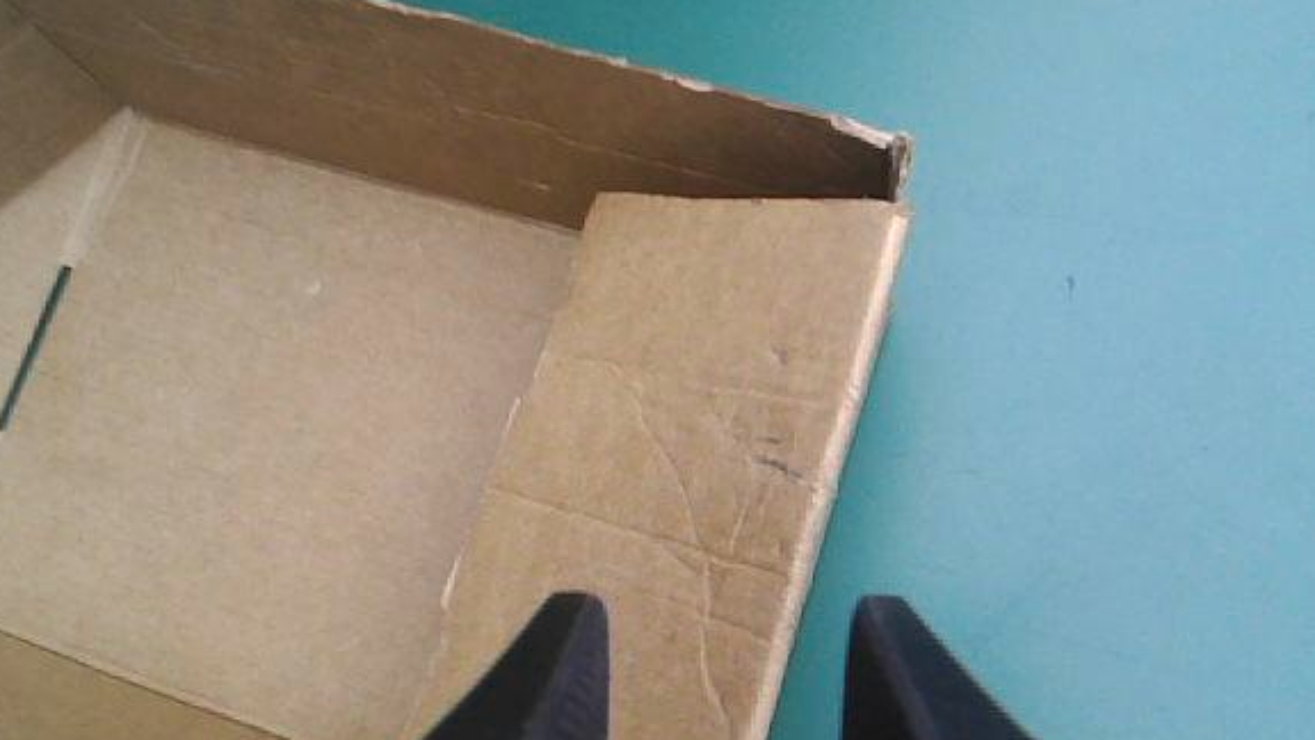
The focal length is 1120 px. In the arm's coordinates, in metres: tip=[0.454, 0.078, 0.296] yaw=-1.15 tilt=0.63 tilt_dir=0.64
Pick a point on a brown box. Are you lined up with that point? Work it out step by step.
Brown box: pixel (437, 318)
Where the gripper would land, going straight down: (826, 671)
Offset right in the picture ≈ -0.123 m
Offset up in the picture ≈ 0.107 m
Picture right, in the arm's axes = (cos(yaw), sin(yaw)) = (cos(-1.15), sin(-1.15)) = (0.408, -0.913)
Picture up, in the arm's axes = (-sin(yaw), cos(yaw)) = (0.913, 0.408)
Move = offset right × picture right + offset up × picture up = -0.123 × (0.408, -0.913) + 0.107 × (0.913, 0.408) = (0.048, 0.156) m
Goal = tip + move = (0.454, 0.078) + (0.048, 0.156) = (0.502, 0.234) m
Length of the move = √(0.048² + 0.156²) = 0.163 m
Lined up (within 0.02 m)? 0.163 ≥ 0.02, so no
